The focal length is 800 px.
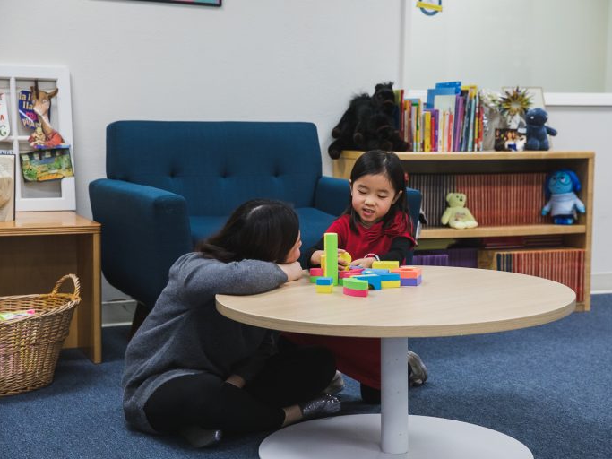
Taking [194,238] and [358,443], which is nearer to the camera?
[358,443]

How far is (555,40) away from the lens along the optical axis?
3.94m

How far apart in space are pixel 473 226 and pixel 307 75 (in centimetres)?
98

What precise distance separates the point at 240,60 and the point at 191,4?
305mm

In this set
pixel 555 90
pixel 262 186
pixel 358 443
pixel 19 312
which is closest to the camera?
pixel 358 443

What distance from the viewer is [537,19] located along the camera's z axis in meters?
3.90

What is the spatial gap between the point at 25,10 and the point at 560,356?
2.36m

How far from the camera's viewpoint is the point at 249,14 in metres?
3.41

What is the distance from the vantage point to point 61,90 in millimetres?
3127

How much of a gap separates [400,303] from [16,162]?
2.02 meters

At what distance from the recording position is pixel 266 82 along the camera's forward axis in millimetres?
3472

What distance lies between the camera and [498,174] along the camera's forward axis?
11.9ft

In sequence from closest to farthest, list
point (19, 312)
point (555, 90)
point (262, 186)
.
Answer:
point (19, 312)
point (262, 186)
point (555, 90)

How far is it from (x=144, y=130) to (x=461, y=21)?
1629mm

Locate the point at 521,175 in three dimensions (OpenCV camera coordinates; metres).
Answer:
(0.98, -0.25, 3.66)

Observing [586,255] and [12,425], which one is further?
[586,255]

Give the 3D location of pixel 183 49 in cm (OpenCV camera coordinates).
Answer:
(-51, -74, 333)

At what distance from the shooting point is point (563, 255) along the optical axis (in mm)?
3582

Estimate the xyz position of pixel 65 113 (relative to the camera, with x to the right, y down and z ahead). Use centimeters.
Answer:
(-93, -45, 314)

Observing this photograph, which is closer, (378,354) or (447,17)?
(378,354)

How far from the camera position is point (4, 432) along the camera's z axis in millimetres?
2046

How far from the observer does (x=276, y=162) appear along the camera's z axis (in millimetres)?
3278

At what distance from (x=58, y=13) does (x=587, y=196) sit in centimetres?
236
